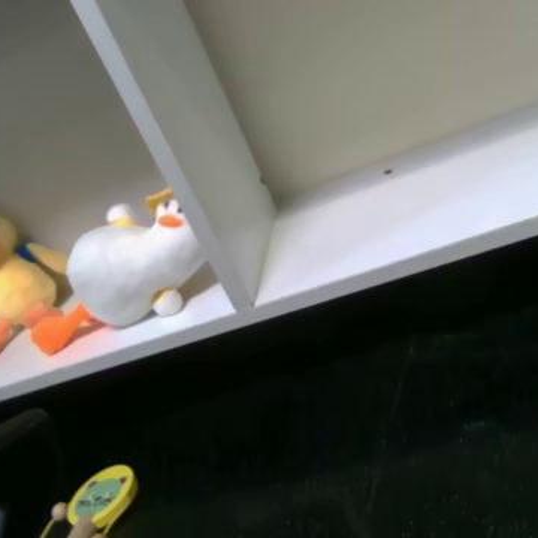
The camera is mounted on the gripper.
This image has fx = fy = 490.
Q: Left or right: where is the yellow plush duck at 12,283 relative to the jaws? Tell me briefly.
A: Left for the yellow plush duck at 12,283.
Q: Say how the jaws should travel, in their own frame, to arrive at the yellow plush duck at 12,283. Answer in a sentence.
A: Move the gripper 26.0 cm to the left, 14.5 cm down and 31.0 cm forward.
